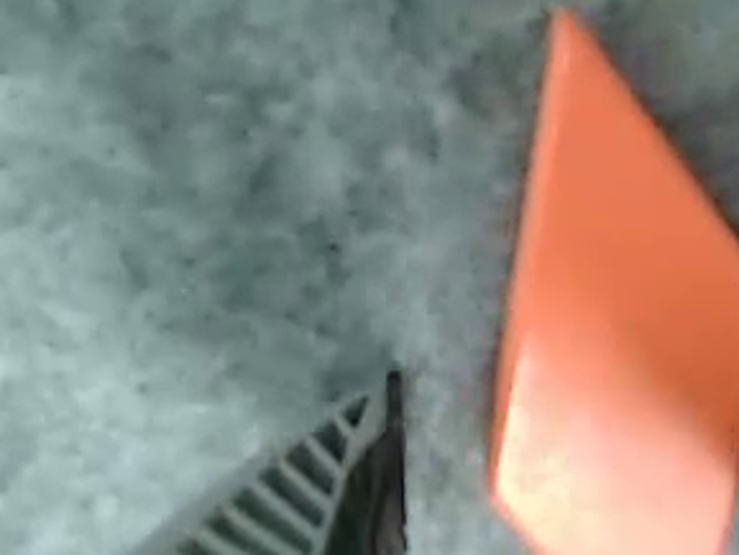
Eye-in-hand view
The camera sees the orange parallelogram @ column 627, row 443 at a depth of 11 centimetres.
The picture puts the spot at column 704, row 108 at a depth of 10 centimetres.
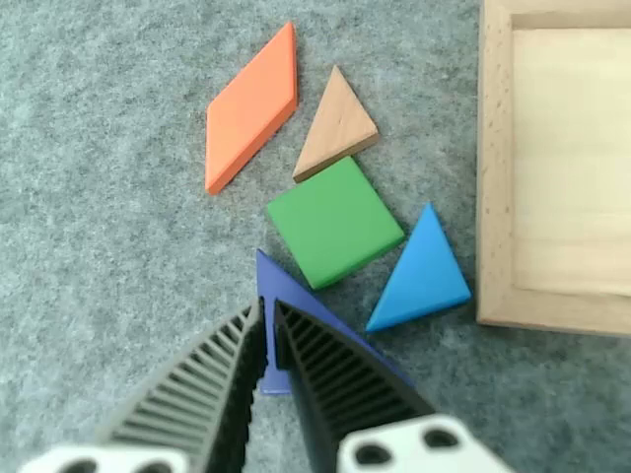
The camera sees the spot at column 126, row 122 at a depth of 18 centimetres.
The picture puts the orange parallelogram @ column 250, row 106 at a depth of 17 centimetres.
